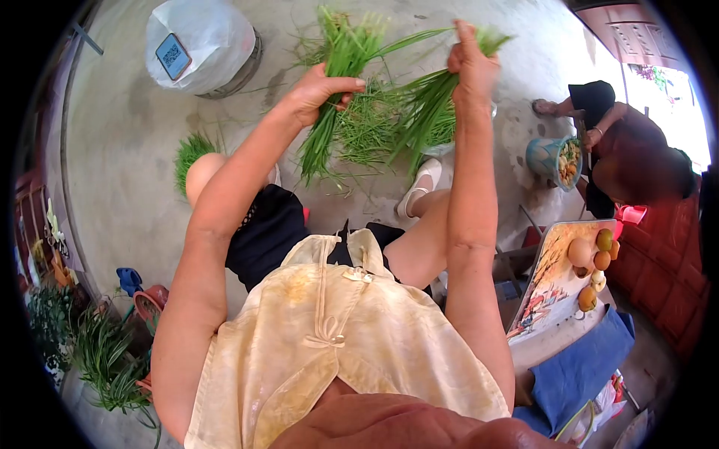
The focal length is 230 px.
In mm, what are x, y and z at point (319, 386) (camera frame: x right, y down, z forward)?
(-37, 140, 154)

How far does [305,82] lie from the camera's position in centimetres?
25.3

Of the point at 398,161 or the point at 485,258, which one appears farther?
the point at 398,161

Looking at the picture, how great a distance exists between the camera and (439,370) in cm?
18.2

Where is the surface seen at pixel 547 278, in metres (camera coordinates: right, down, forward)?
(0.478, 0.152, 0.439)

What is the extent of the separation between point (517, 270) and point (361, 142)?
1.051 meters

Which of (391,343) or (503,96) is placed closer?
(391,343)

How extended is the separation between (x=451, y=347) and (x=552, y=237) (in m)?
0.401

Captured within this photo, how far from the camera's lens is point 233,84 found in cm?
58.8

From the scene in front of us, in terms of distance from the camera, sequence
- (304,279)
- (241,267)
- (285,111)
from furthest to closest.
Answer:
1. (241,267)
2. (304,279)
3. (285,111)

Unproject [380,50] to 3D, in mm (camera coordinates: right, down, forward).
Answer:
(23, -229, 249)

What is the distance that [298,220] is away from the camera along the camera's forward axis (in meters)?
0.521

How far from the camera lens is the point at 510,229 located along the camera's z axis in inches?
38.45

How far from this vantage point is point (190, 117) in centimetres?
64.6

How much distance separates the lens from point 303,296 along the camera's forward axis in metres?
0.269

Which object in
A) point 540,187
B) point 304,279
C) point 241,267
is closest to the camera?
point 304,279

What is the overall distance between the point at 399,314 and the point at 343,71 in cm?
33.1

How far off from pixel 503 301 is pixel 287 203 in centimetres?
85.5

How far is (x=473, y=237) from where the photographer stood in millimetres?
326

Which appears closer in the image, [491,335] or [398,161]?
[491,335]

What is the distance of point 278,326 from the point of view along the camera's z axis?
204mm

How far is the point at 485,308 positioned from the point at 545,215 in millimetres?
1177

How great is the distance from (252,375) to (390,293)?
0.205 meters
